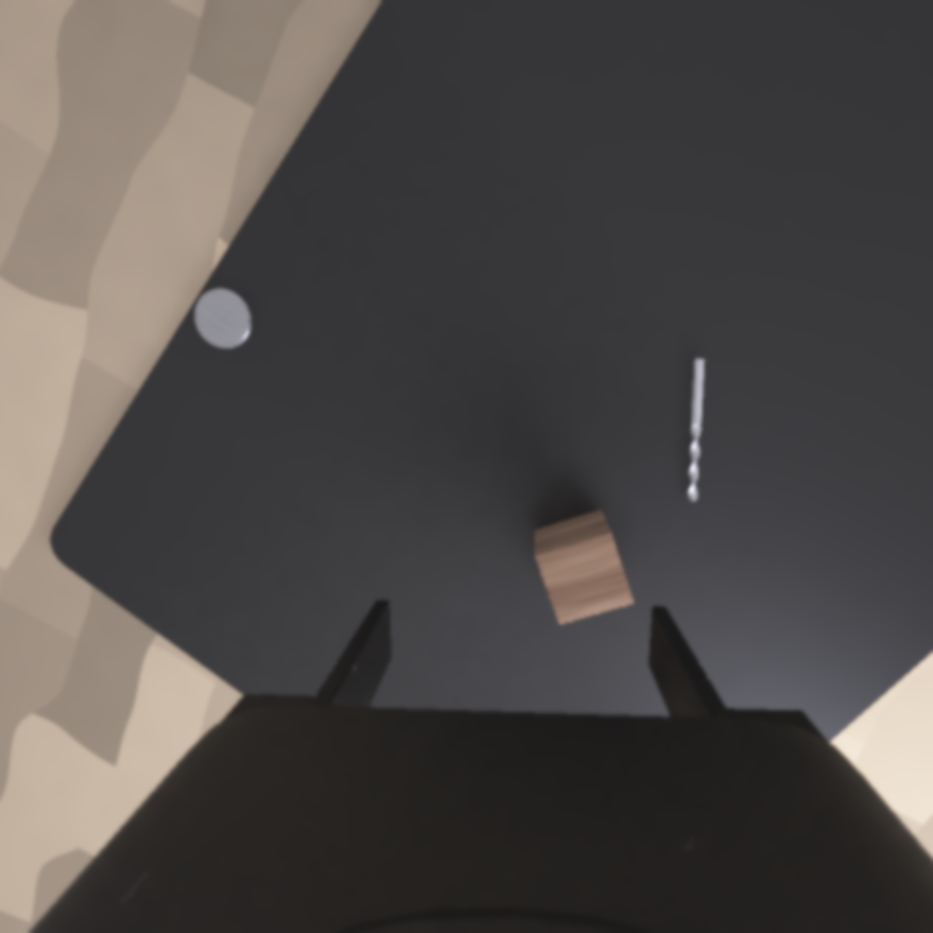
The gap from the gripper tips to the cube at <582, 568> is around 0.055 m.
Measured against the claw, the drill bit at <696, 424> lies right.
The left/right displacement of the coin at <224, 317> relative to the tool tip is 0.112 m to the left.
